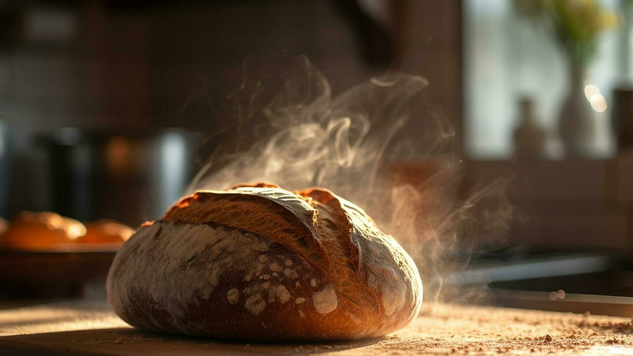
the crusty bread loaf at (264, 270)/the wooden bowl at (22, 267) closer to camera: The crusty bread loaf
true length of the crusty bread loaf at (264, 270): 0.27 meters
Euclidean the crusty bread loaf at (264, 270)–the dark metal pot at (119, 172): 1.26 meters
